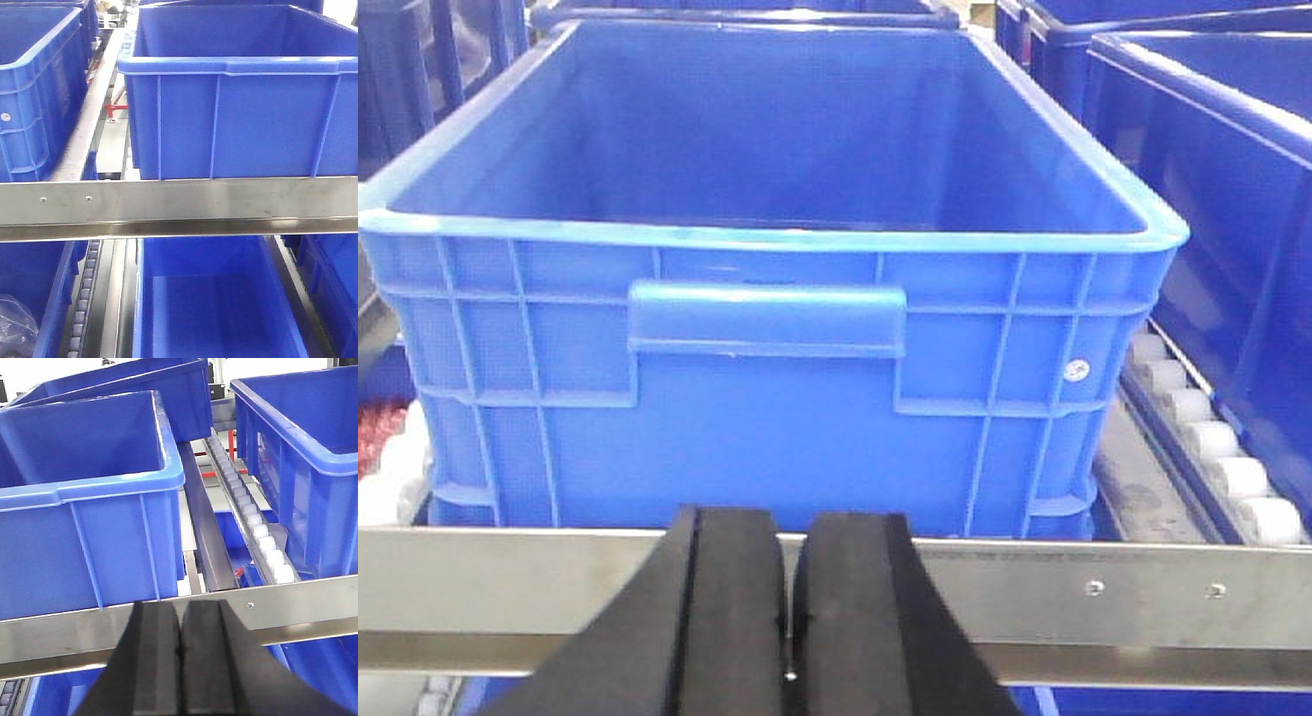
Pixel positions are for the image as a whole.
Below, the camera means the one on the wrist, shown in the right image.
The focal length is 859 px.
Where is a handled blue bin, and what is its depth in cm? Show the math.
Location: (766, 297)
Opposite edges: (373, 268), (1157, 286)
Apparent size = √((1157 - 373)² + (286 - 268)²) = 784 px
Real size ≈ 30.2 cm
Distance from the camera = focal length · real size / apparent size = 859 · 30.2 / 784 = 33.1 cm
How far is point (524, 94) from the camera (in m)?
0.524
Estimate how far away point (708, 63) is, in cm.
67.4
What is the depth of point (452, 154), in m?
0.412
